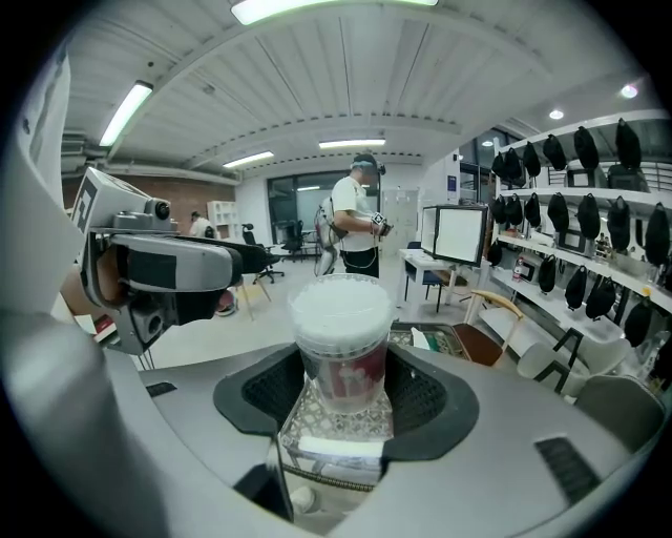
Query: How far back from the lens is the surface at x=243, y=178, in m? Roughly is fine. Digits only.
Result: 4.2
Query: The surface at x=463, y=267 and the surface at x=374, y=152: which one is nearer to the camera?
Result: surface at x=463, y=267
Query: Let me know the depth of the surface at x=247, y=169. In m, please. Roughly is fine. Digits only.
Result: 4.0
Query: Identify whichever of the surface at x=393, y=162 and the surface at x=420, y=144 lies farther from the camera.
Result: surface at x=393, y=162
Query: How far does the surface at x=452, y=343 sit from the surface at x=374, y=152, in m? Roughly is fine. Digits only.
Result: 4.4
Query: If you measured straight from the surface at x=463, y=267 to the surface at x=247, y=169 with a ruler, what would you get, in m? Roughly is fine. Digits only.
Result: 5.7
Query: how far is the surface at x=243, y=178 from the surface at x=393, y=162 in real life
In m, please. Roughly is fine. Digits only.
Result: 4.5
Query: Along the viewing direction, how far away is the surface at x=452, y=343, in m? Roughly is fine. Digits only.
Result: 0.5
